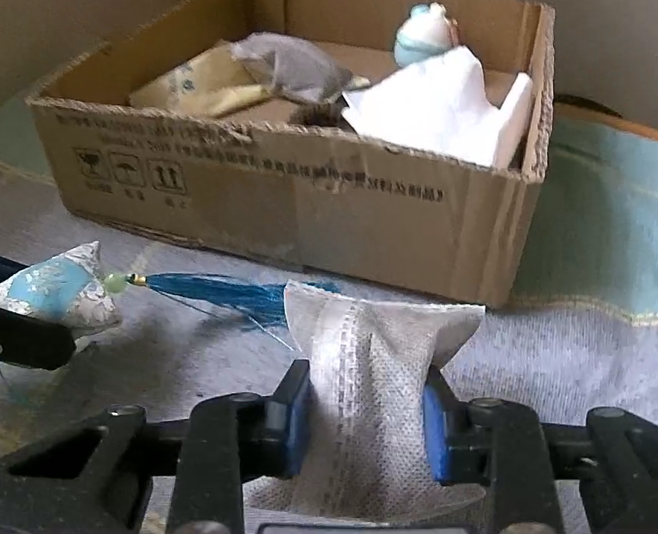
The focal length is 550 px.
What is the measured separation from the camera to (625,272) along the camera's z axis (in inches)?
10.26

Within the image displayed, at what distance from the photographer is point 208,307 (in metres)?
0.252

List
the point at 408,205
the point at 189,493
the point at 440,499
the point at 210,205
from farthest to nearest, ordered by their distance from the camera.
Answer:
1. the point at 210,205
2. the point at 408,205
3. the point at 440,499
4. the point at 189,493

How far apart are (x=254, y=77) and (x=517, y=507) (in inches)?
13.44

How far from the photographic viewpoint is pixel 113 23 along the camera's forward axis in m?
0.569

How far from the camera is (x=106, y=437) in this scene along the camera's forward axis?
0.079 m

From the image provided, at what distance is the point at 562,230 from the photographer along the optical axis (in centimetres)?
28.4

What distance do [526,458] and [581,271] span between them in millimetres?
213

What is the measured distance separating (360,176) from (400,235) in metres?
0.032

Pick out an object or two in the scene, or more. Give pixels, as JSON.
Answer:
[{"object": "white mesh pouch", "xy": [369, 370]}]

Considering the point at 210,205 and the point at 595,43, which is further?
the point at 595,43

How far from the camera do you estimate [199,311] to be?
0.251 meters

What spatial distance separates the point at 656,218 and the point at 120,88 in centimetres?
34.0

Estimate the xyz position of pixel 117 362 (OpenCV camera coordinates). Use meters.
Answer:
(-0.094, 0.042, 0.231)

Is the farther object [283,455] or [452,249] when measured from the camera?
[452,249]

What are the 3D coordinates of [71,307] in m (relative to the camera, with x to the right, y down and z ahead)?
(-0.098, 0.016, 0.194)

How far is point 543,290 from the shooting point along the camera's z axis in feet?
0.836

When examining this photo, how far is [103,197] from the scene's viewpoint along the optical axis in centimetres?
27.9
